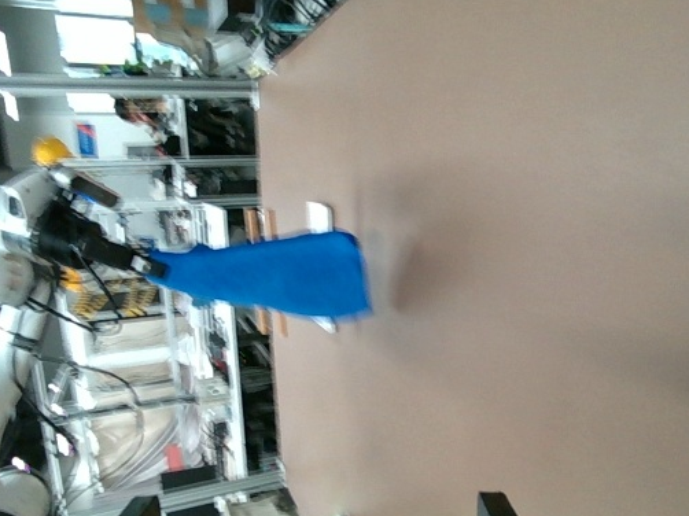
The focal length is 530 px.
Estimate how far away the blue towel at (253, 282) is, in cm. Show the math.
Physical size ≈ 26.1 cm
Edges: (176, 290), (364, 272)
Size in the image = √((364 - 176)² + (290 - 272)²) = 189 px
Depth = focal length × physical size / size in the image = 530 × 26.1 / 189 = 73.2 cm
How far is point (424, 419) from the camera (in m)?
0.719
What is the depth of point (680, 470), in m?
0.363
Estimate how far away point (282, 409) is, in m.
1.537
